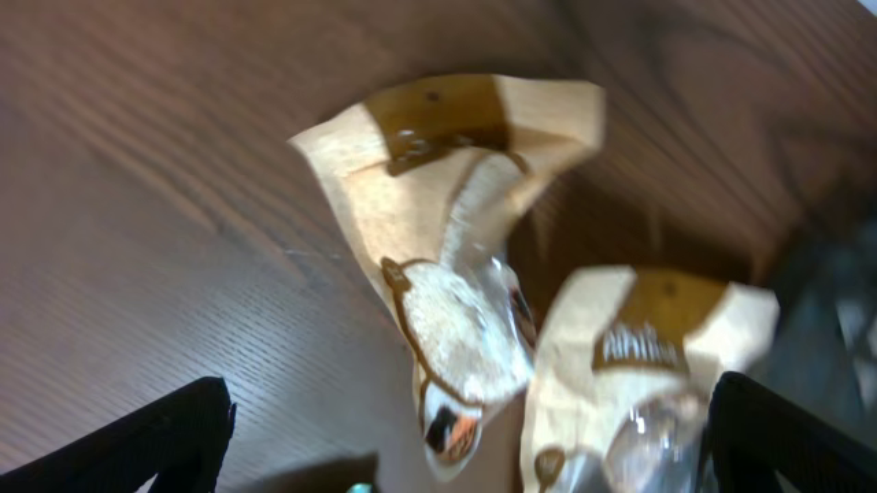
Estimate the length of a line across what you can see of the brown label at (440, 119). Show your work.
True span ~ 6.2 cm
Opposite edges: (383, 133), (502, 106)
Apparent span = sqrt((502 - 383)**2 + (133 - 106)**2) = 122 px
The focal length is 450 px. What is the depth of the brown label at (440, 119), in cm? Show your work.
Depth = focal length * true span / apparent span = 450 * 6.2 / 122 = 22.9 cm
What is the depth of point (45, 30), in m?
0.238
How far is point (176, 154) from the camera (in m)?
0.251
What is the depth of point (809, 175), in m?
0.305
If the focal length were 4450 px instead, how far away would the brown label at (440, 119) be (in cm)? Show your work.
Depth = focal length * true span / apparent span = 4450 * 6.2 / 122 = 226.1 cm
